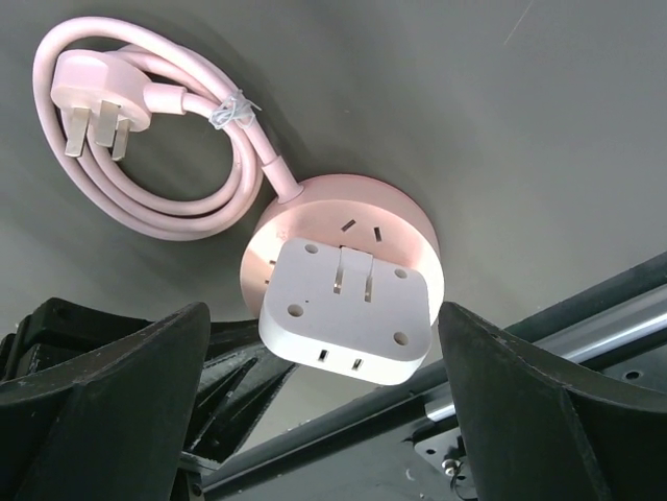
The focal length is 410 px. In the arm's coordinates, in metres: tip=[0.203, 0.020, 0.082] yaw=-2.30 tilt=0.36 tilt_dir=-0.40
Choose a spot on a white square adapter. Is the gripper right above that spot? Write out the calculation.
White square adapter: at (349, 313)
Where the gripper would land: (328, 287)
Offset right in the picture ≈ 0.010 m
Offset up in the picture ≈ -0.002 m
Picture right, in the arm's axes = (cos(yaw), sin(yaw)) = (cos(-2.30), sin(-2.30)) = (-0.666, -0.746)
Picture up, in the arm's axes = (-sin(yaw), cos(yaw)) = (0.746, -0.666)
Move = offset right × picture right + offset up × picture up = 0.010 × (-0.666, -0.746) + (-0.002) × (0.746, -0.666) = (-0.008, -0.006) m
New position = tip + move = (0.203, 0.020) + (-0.008, -0.006) = (0.195, 0.014) m
Distance to move = √((-0.008)² + (-0.006)²) = 0.010 m
Lined up (within 0.02 m)? 0.010 < 0.02, so yes
